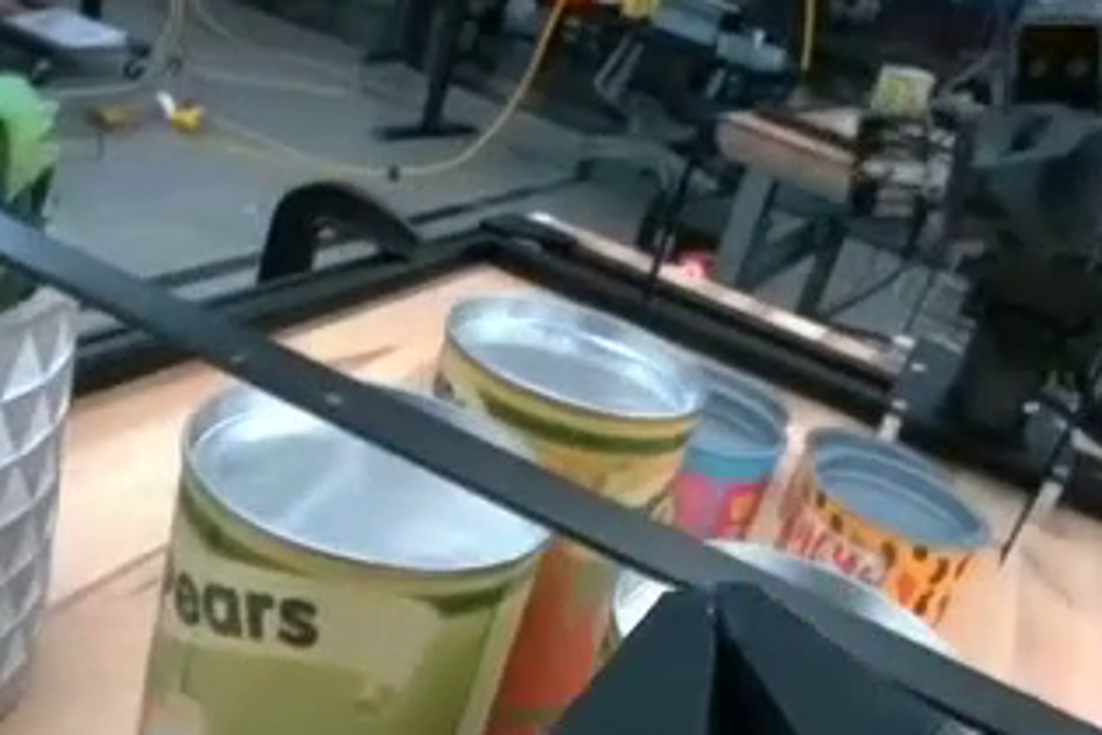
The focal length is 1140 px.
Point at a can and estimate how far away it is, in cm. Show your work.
Position in the image: (348, 568)
Endpoints: (159, 617), (493, 676)
Span in pixels = √((493 − 159)² + (676 − 617)²) = 339 px
True span ≈ 5.8 cm
Depth = focal length × true span ÷ span in pixels = 1140 × 5.8 ÷ 339 = 19.5 cm
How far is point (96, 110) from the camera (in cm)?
356.5
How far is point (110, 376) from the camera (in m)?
0.497
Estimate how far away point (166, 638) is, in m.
0.196
